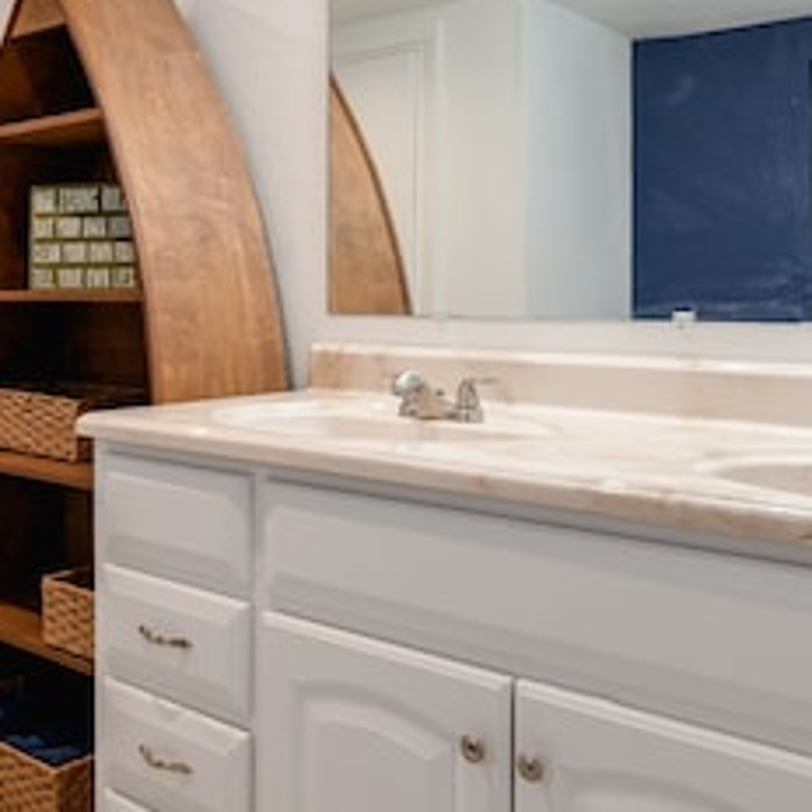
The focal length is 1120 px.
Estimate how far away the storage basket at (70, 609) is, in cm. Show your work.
Opposite edges: (77, 568), (76, 658)
Physical span ≈ 16.3 cm
Span in the image = √((77 - 76)² + (658 - 568)²) = 90 px
Depth = focal length × physical span / span in the image = 1120 × 16.3 / 90 = 202.8 cm
